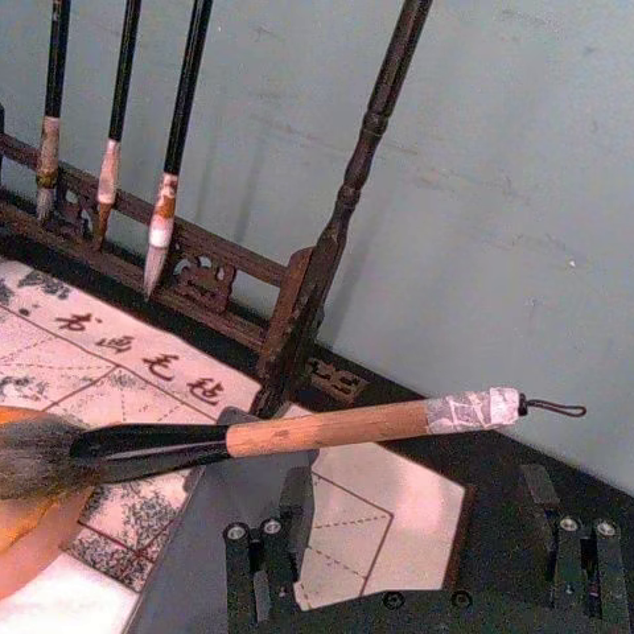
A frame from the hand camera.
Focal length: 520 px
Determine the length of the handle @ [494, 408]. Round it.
12 centimeters

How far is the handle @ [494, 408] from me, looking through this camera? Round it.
18 centimeters

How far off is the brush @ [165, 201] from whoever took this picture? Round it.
30 centimeters

